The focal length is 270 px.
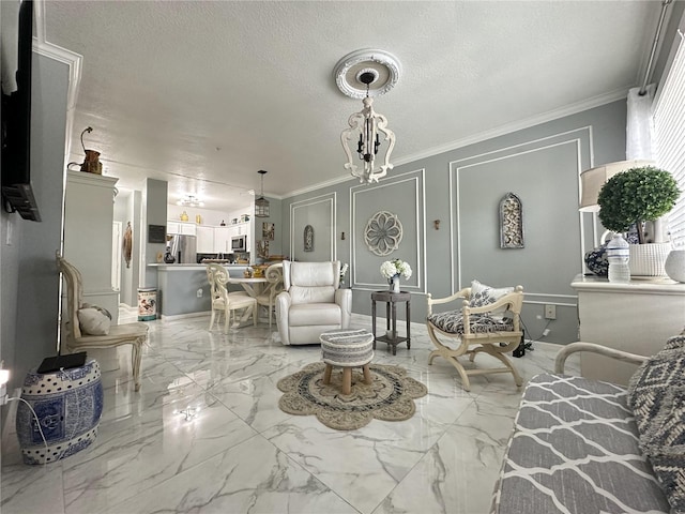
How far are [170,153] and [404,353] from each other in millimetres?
4173

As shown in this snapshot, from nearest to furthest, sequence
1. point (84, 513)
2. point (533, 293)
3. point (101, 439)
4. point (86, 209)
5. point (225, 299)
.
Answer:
1. point (84, 513)
2. point (101, 439)
3. point (86, 209)
4. point (533, 293)
5. point (225, 299)

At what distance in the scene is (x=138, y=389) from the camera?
206cm

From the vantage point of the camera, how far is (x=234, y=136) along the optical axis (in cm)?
349

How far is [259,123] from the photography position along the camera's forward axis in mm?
3178

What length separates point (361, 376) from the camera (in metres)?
2.35

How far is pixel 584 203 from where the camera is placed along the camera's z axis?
1.94 meters

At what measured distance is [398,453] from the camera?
1.38 metres

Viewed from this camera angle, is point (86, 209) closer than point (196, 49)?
No

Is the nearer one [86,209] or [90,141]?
[86,209]

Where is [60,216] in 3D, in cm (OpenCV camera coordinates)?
(-210, -30, 204)

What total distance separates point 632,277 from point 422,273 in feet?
8.38

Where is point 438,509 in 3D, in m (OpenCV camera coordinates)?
(0.37, 0.98, 1.07)

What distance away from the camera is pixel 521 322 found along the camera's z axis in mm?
3180

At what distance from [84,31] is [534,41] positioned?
3.23 meters

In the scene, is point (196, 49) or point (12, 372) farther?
point (196, 49)

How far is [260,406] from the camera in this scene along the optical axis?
1.83 m

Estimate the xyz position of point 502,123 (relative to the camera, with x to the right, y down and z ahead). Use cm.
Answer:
(187, -156, 321)

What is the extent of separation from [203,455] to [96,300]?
203cm

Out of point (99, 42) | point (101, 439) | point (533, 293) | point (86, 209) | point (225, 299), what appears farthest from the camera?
point (225, 299)

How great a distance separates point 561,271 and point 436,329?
1662 millimetres

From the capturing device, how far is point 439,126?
10.8 ft

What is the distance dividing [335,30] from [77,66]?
210 cm
